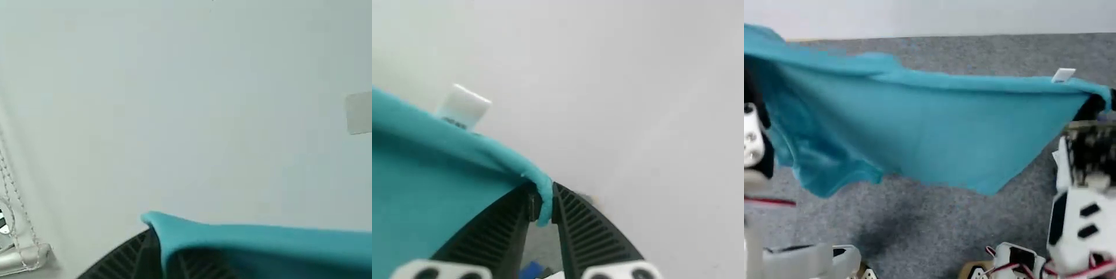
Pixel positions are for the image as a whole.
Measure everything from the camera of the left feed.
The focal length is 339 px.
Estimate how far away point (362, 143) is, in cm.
53.9
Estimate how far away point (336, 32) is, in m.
0.511
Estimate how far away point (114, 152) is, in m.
0.559
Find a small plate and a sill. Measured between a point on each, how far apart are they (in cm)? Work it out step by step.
Small plate: at (366, 110), depth ≈ 52.7 cm
Sill: at (7, 264), depth ≈ 60.9 cm
Gap across the image ≈ 64.9 cm
Depth gap = 60.9 - 52.7 = 8.2 cm
Distance = √(gap across the image² + depth gap²) = √(64.9² + 8.2²) = 65.4 cm
